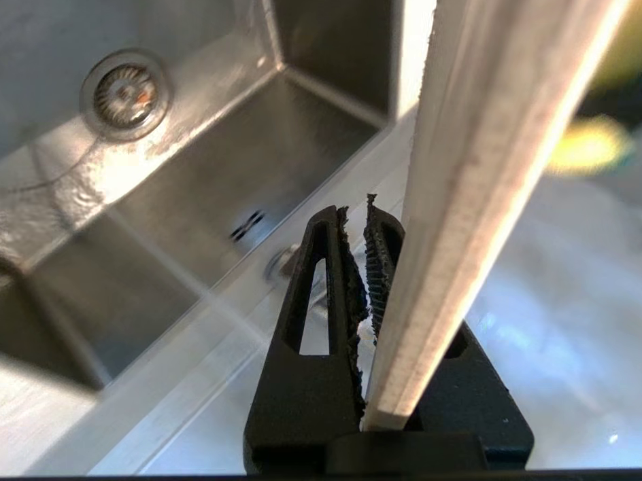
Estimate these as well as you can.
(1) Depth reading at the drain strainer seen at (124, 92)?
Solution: 0.522 m
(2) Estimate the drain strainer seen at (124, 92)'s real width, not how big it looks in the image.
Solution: 0.110 m
